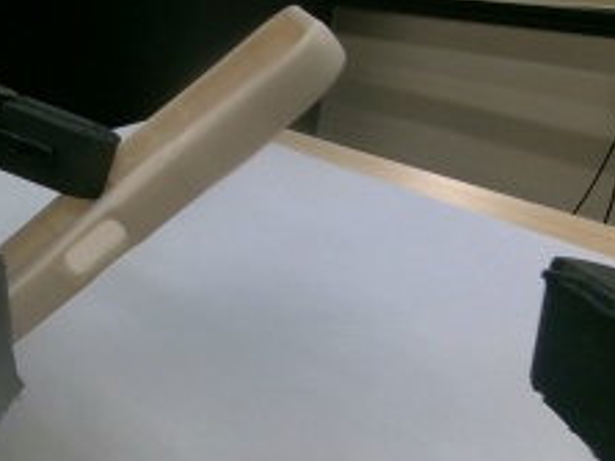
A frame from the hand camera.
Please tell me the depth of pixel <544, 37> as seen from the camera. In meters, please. 1.449 meters
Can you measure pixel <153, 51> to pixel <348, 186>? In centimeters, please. 113.7 centimeters
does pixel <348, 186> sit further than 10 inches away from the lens yes
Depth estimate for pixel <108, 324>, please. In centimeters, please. 32.5 centimeters
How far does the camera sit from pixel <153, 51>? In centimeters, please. 148.4 centimeters
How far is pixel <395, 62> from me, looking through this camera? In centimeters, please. 168.8 centimeters
